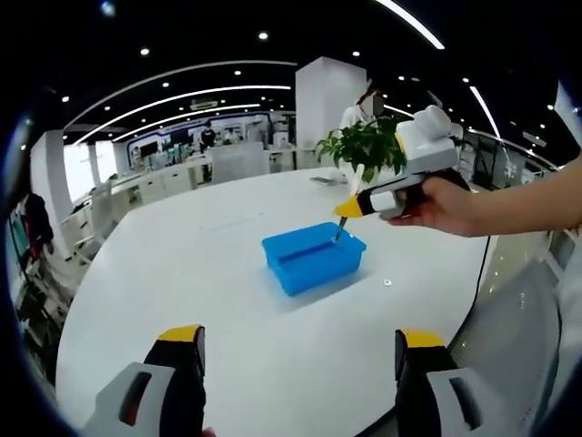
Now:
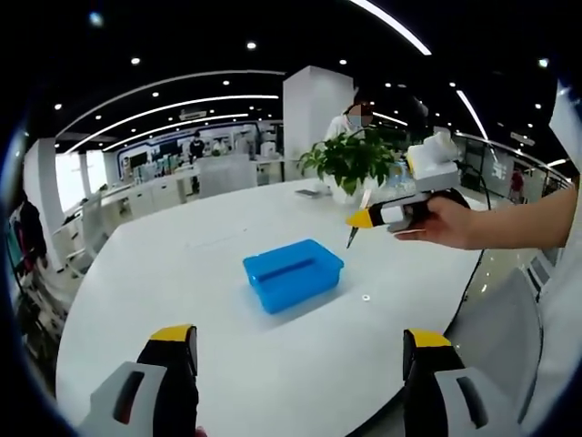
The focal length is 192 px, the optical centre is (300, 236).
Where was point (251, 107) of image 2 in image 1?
[263, 98]
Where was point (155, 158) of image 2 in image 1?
[166, 148]
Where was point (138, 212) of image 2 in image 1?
[149, 199]
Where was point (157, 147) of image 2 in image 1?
[168, 137]
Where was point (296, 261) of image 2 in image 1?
[315, 244]
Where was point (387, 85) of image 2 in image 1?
[401, 78]
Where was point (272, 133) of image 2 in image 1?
[284, 123]
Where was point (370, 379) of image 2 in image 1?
[393, 365]
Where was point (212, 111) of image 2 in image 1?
[223, 101]
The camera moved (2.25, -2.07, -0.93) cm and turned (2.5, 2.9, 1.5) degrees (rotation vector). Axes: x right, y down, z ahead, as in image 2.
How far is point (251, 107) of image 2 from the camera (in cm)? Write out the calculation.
Match in image 1: (263, 98)
Lens distortion: too large to triangulate
Depth by eye ≈ 421.8 cm
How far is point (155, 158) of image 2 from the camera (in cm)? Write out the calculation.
Match in image 1: (166, 148)
Lens distortion: too large to triangulate
Depth by eye ≈ 348.1 cm
